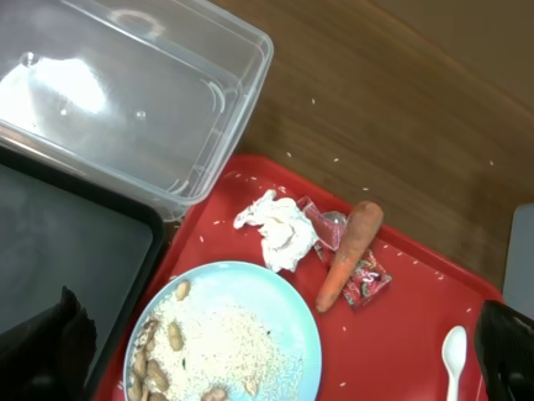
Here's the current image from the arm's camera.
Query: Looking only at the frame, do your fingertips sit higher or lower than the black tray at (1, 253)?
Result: Lower
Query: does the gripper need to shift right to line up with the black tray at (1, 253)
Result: No
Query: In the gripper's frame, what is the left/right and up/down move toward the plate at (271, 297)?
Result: Left by 1.3 centimeters, down by 21.7 centimeters
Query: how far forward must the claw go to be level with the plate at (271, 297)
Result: 24.4 centimeters
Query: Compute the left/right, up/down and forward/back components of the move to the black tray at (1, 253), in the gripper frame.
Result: Left by 25.2 centimeters, down by 14.2 centimeters, forward by 21.7 centimeters
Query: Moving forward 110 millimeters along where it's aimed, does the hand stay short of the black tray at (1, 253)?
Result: Yes
